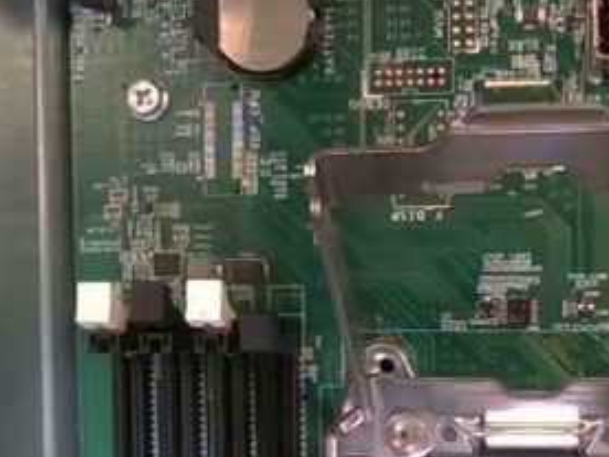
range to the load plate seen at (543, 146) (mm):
109
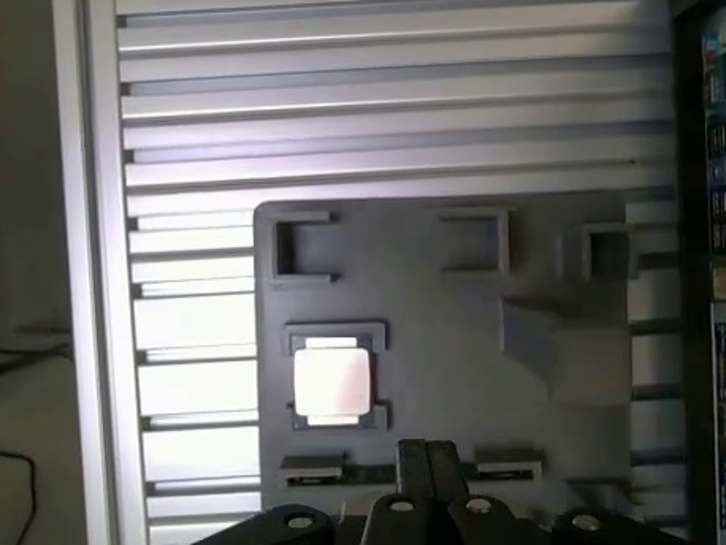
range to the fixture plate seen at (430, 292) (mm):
354
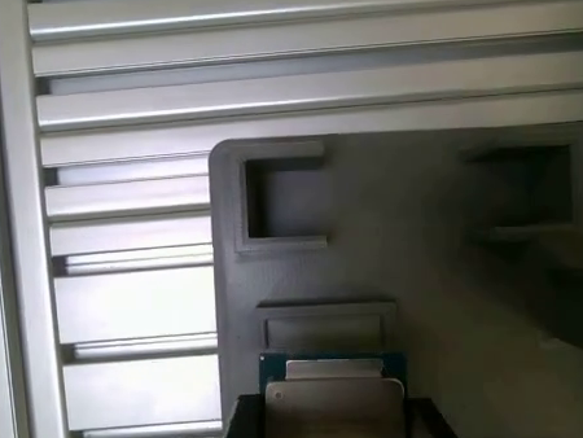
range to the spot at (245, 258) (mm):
212
